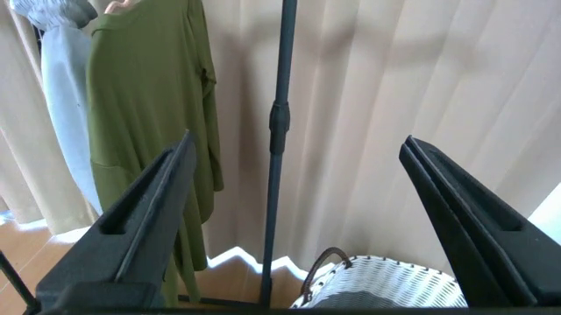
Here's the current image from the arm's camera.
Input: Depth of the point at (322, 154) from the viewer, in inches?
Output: 32.0 in.
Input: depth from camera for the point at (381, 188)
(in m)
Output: 0.902 m.
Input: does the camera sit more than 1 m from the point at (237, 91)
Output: No.
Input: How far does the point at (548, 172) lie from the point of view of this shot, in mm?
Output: 782 mm.
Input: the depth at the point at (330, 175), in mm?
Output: 865 mm.
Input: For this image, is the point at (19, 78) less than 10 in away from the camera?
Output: No.
